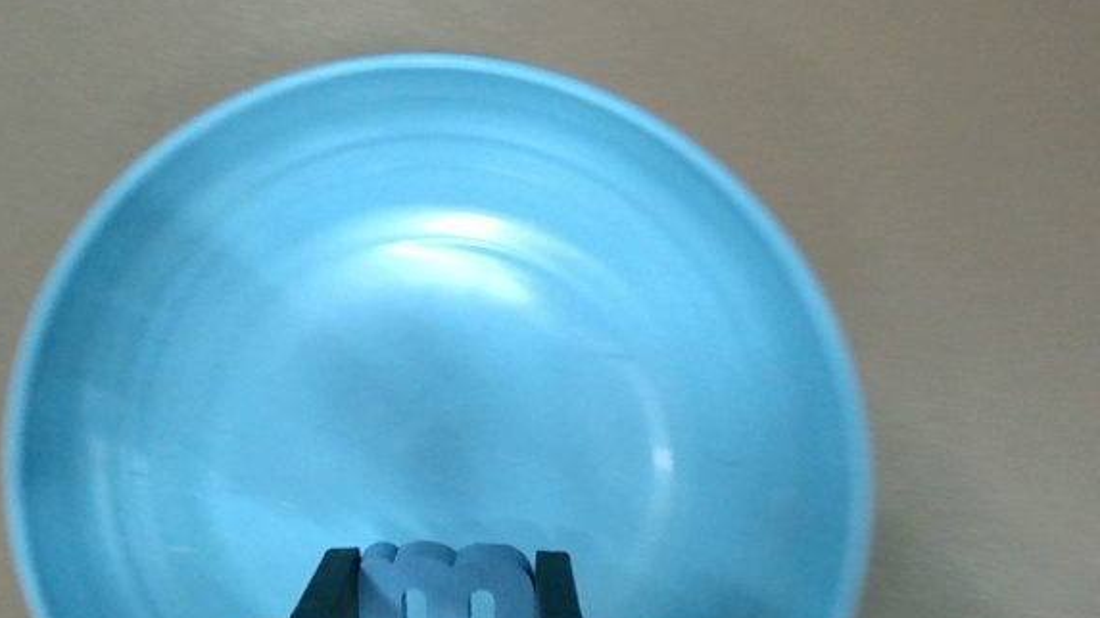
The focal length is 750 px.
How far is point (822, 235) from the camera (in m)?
0.18
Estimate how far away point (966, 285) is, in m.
0.18
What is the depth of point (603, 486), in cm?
18.7
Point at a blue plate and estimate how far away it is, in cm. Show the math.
Position in the image: (444, 300)
Edge pixels: (20, 354), (855, 379)
Size in pixels = √((855 − 20)² + (379 − 354)²) = 835 px
True size ≈ 19.1 cm
Depth = focal length × true size ÷ size in pixels = 750 × 19.1 ÷ 835 = 17.2 cm
